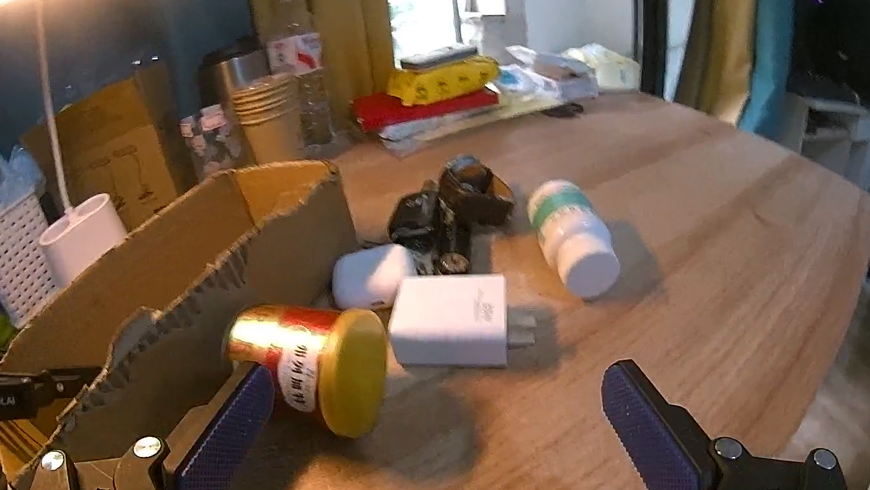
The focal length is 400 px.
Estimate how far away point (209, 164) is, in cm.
36.4
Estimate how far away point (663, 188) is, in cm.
31.6
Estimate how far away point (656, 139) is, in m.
0.406
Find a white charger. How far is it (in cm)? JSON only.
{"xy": [454, 320], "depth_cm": 18.9}
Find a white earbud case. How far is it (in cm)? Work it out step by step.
Location: (373, 275)
Opposite edges: (332, 287), (415, 268)
Apparent size = sqrt((415 - 332)^2 + (287 - 268)^2) = 85 px
True size ≈ 5.2 cm
Depth = focal length * true size / apparent size = 400 * 5.2 / 85 = 24.5 cm
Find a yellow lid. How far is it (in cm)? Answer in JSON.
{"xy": [357, 374], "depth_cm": 15.4}
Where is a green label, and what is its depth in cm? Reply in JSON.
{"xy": [563, 203], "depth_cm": 23.7}
